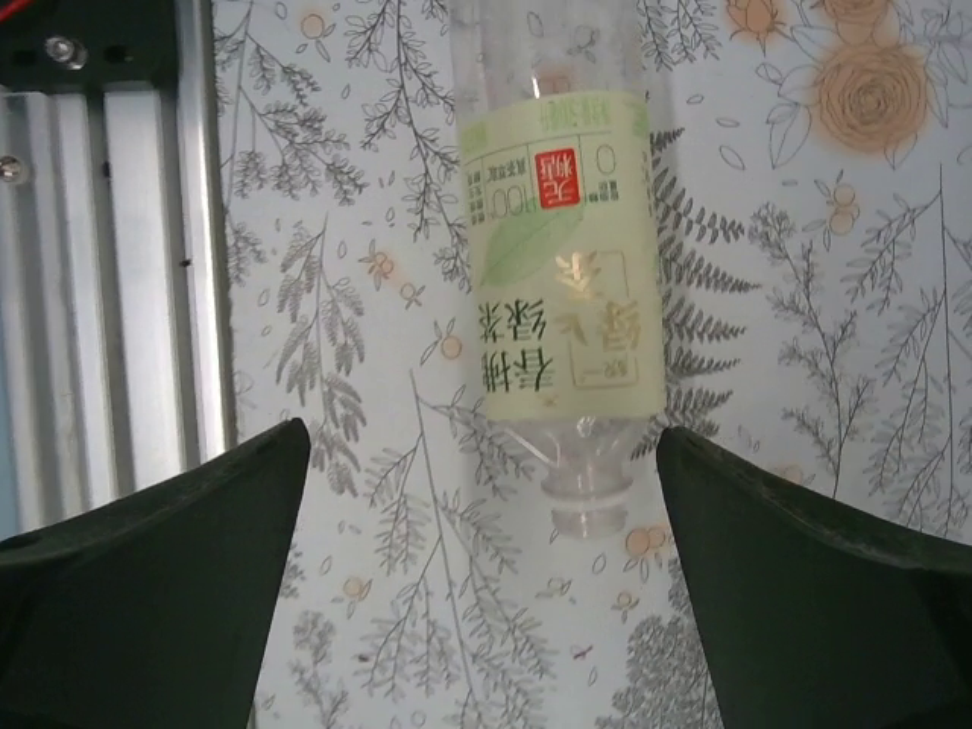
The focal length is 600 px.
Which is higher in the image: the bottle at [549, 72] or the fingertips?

The bottle at [549, 72] is higher in the image.

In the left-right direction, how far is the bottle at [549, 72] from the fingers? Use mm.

About 19 mm right, I think.

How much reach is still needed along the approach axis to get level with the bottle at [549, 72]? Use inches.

About 4.1 in along the axis.

